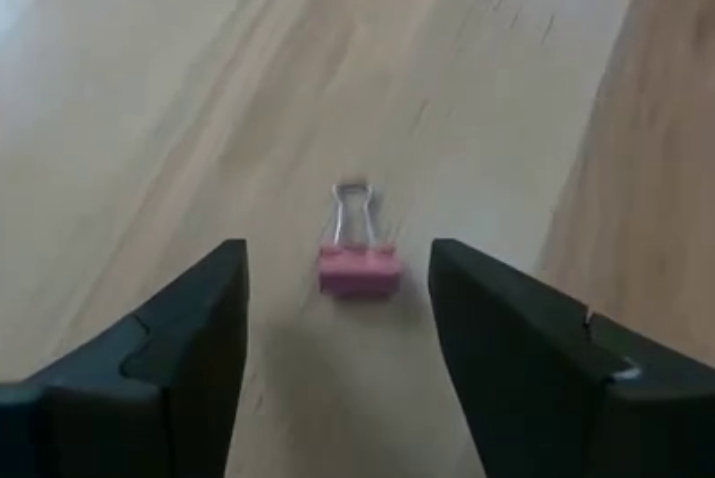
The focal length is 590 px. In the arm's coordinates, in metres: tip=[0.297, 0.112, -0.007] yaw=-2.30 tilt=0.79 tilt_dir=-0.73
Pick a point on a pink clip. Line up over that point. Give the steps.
Pink clip: pixel (357, 264)
Going straight down, the gripper lands at: (348, 280)
Gap right in the picture ≈ 0.002 m
Gap up in the picture ≈ 0.003 m
Picture right, in the arm's axes = (cos(yaw), sin(yaw)) = (cos(-2.30), sin(-2.30)) = (-0.666, -0.746)
Picture up, in the arm's axes = (-sin(yaw), cos(yaw)) = (0.746, -0.666)
Move = gap right · picture right + gap up · picture up = 0.002 · (-0.666, -0.746) + 0.003 · (0.746, -0.666) = (0.001, -0.003) m
Goal = tip + move = (0.297, 0.112) + (0.001, -0.003) = (0.298, 0.109) m
Distance to move = √(0.001² + (-0.003)²) = 0.003 m
Lined up already (within 0.02 m)? 0.003 < 0.02, so yes
